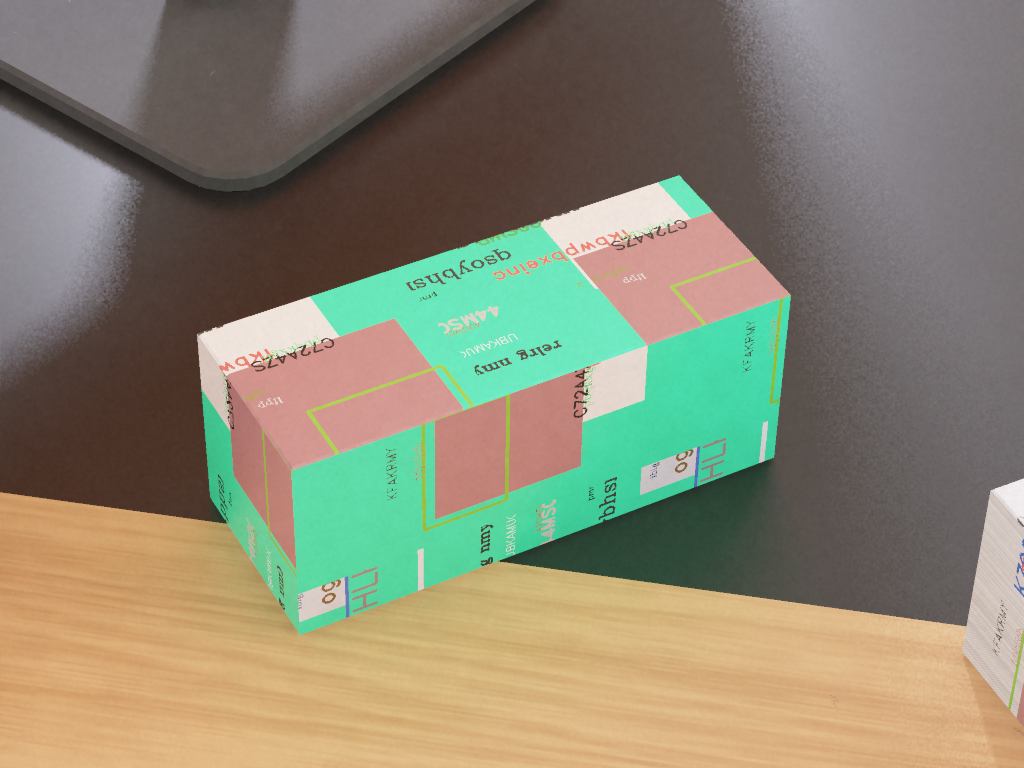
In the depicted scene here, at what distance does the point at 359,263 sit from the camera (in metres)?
1.073

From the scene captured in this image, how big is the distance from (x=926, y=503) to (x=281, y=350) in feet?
0.760

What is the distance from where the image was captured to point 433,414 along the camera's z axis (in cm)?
89.9

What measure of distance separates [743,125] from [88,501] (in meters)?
0.323

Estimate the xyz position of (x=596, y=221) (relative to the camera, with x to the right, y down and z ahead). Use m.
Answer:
(0.029, -0.056, 0.972)

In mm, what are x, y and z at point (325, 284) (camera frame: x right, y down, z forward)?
(-70, -37, 1064)

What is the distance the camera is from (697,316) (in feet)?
3.072

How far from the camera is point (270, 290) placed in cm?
106.1

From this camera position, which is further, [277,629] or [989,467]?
[989,467]

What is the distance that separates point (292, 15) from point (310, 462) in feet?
1.126

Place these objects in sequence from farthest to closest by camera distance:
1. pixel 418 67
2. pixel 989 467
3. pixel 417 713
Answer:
pixel 418 67
pixel 989 467
pixel 417 713

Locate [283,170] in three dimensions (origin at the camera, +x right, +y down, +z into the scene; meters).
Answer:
(-0.089, -0.083, 1.107)

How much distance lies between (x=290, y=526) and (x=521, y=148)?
276 mm

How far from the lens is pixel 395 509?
0.915m

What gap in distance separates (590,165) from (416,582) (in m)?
0.241

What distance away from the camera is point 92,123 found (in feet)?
3.700

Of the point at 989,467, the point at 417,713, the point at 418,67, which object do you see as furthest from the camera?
the point at 418,67

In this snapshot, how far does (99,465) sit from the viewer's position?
0.990 meters

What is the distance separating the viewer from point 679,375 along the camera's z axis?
94.4 centimetres

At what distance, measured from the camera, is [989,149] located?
113.1cm

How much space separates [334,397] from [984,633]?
0.221 metres

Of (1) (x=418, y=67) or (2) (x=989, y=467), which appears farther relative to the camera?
(1) (x=418, y=67)

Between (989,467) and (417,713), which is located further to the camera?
(989,467)
